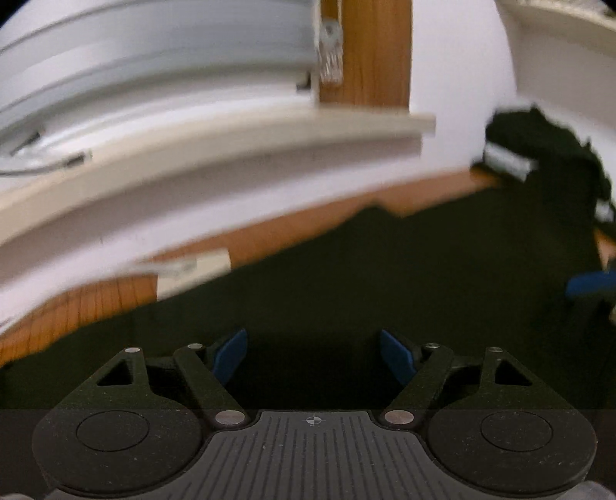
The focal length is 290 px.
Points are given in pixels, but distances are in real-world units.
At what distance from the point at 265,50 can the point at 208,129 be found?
0.17m

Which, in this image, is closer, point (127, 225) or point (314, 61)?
point (127, 225)

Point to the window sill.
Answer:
[231,135]

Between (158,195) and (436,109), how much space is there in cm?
43.1

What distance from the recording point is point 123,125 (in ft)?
0.79

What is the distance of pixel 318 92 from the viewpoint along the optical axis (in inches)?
14.38

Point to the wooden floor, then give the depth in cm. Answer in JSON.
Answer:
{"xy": [96, 300], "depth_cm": 19.8}

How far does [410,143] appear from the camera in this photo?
1.317ft

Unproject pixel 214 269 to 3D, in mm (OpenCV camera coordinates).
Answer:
(-85, 4, 236)

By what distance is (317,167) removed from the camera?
327 millimetres

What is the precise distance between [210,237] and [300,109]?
18.6 cm

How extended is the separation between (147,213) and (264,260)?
5.11 inches

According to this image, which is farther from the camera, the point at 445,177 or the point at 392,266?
the point at 445,177

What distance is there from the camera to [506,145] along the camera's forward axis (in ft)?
1.67

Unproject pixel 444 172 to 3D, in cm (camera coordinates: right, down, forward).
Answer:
(24.5, -17.2, 48.5)

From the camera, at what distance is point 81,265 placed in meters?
0.21

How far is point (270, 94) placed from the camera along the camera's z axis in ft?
1.10

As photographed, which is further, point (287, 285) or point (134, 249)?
point (134, 249)

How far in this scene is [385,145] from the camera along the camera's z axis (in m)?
0.37
